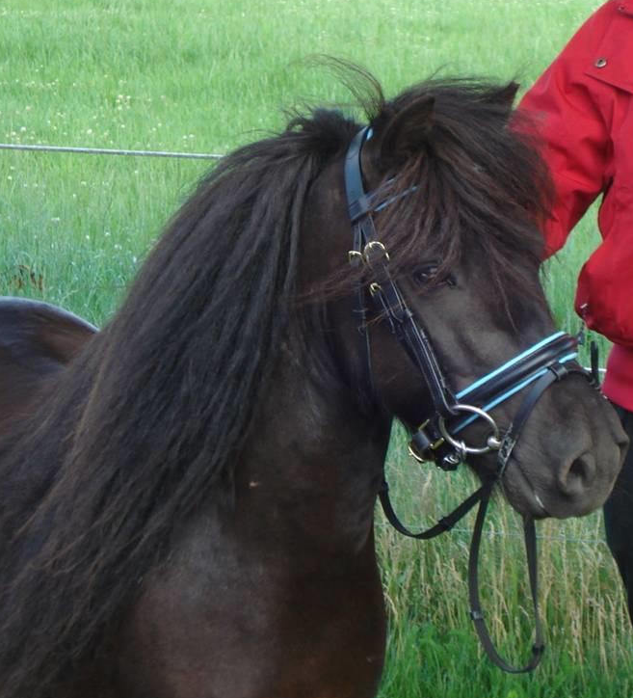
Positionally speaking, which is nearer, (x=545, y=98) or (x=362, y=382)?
(x=362, y=382)

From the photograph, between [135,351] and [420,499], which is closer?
[135,351]

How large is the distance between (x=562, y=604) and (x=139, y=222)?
5.78 metres

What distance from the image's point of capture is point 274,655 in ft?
12.8

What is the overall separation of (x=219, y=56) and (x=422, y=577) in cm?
1761

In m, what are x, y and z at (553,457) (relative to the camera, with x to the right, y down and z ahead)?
(0.36, 0.17, 3.48)

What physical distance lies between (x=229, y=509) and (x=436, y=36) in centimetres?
2365

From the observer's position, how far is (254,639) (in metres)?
3.87

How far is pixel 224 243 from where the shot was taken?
3785mm

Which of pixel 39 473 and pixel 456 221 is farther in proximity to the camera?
pixel 39 473

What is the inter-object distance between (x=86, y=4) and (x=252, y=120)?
12.3 m

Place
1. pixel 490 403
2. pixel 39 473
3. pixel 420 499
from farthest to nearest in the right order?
pixel 420 499 > pixel 39 473 > pixel 490 403

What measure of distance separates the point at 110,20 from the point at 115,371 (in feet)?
81.6

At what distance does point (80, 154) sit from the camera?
1550 cm

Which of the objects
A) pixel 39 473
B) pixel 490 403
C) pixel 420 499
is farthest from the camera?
pixel 420 499

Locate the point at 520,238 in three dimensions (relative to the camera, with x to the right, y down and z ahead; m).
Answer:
(0.33, -0.18, 3.62)

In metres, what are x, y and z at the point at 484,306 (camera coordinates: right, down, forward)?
(0.26, -0.07, 3.54)

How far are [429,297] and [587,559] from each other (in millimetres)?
3585

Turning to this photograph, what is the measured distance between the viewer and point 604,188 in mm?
4659

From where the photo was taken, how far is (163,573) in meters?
3.91

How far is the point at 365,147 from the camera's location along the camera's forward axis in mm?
3771

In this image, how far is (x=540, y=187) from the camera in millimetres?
3811

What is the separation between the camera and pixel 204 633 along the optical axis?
3.85 metres
